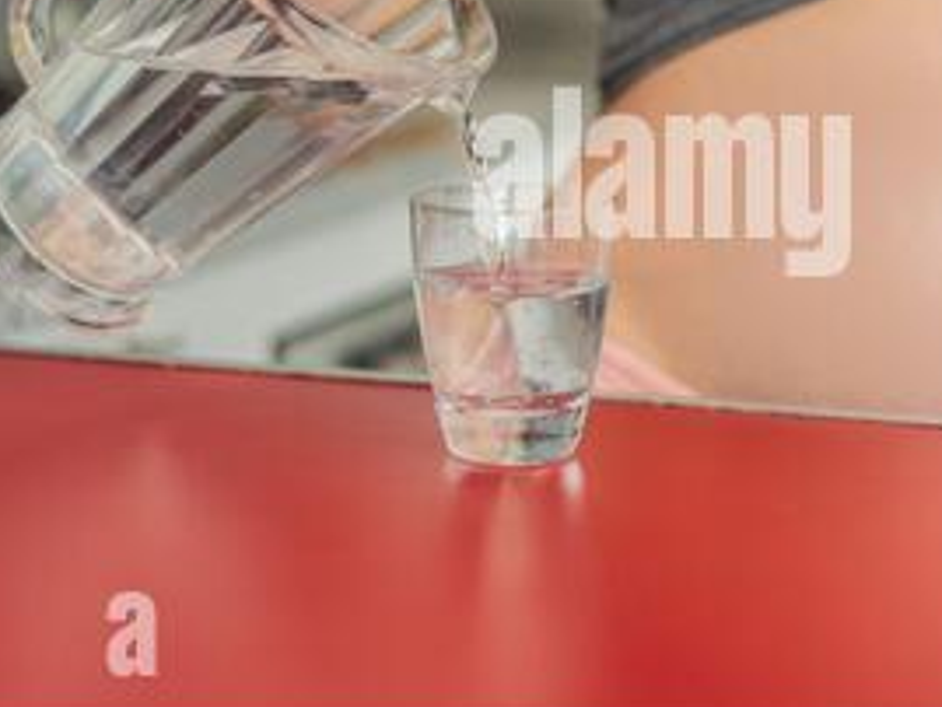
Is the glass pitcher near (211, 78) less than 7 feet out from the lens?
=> yes
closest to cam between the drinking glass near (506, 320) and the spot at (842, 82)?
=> the drinking glass near (506, 320)
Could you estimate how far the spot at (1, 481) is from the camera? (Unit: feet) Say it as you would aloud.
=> four feet
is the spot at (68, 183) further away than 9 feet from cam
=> no
